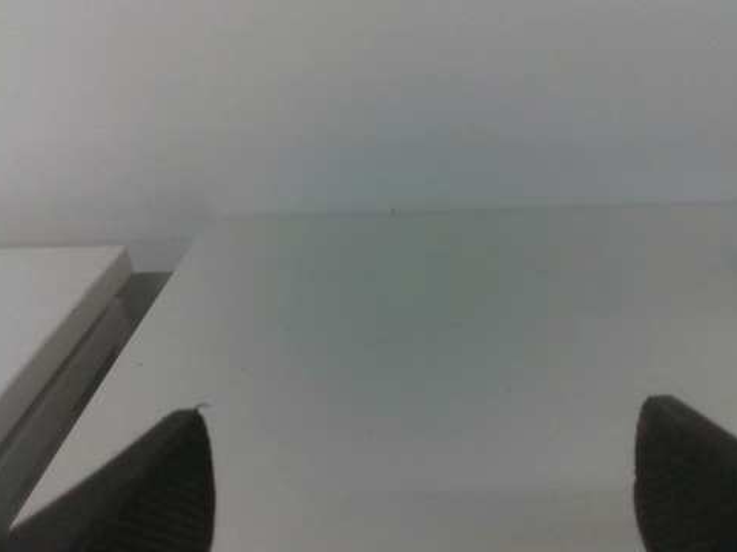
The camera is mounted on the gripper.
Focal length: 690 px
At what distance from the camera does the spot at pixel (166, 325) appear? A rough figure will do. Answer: 0.50 m
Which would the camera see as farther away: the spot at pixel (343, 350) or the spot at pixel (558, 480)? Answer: the spot at pixel (343, 350)
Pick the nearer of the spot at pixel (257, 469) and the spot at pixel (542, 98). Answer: the spot at pixel (257, 469)
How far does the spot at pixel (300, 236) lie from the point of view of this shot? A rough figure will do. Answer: 0.61 m
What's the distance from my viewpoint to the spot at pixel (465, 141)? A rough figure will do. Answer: 0.60 m
